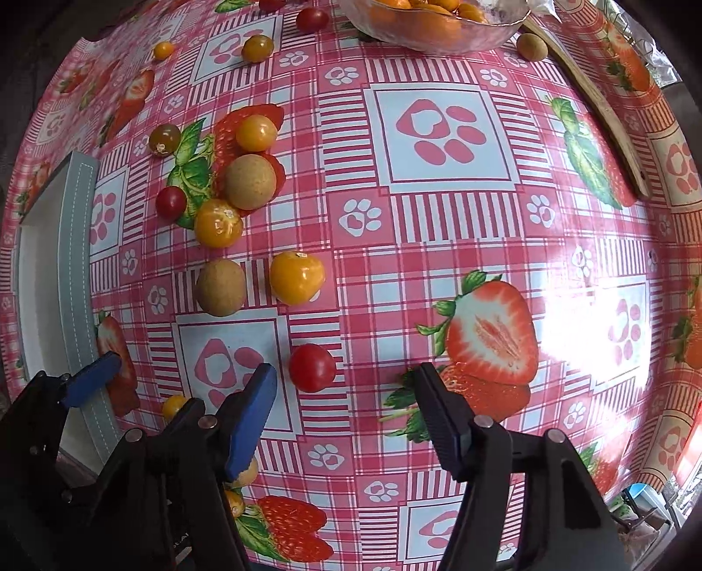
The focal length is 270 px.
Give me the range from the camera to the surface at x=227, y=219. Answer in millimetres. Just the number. 114
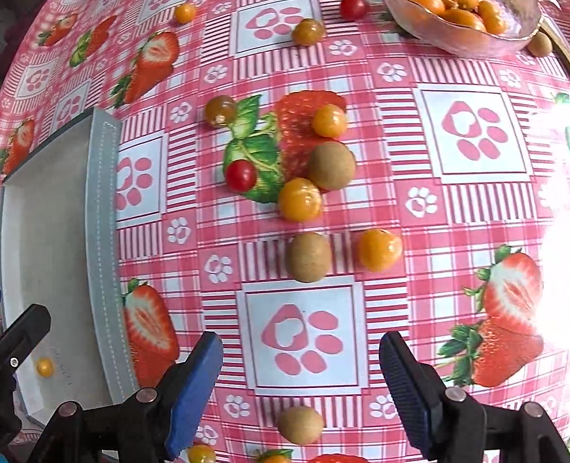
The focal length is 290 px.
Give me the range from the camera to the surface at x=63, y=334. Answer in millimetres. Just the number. 212
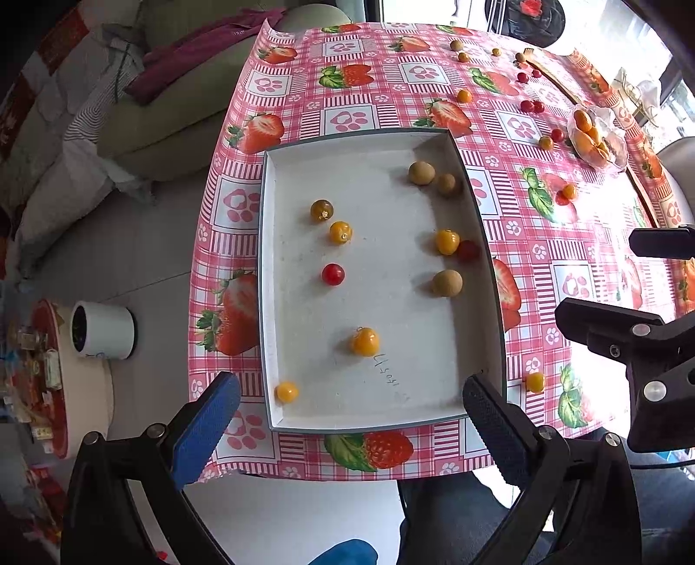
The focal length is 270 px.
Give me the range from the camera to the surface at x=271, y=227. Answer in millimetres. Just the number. 272
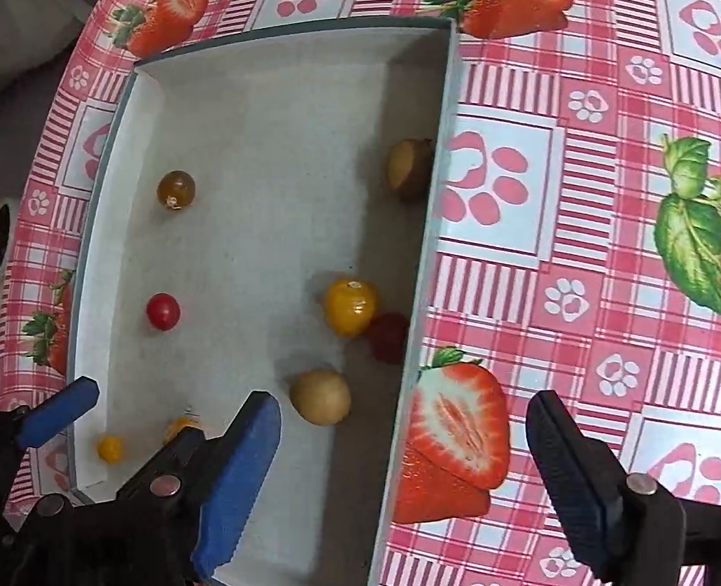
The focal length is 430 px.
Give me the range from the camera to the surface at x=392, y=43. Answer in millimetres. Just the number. 185
